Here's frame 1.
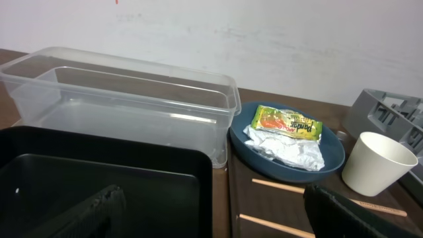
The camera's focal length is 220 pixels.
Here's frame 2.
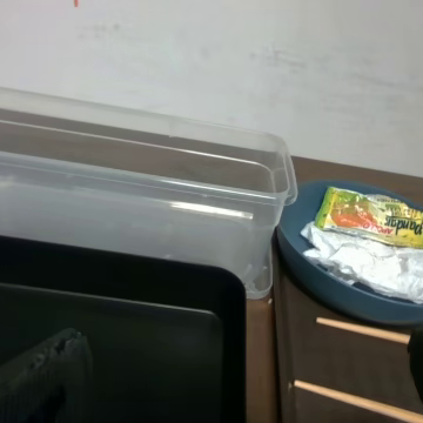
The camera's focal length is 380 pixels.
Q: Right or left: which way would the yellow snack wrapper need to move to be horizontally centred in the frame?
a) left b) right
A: a) left
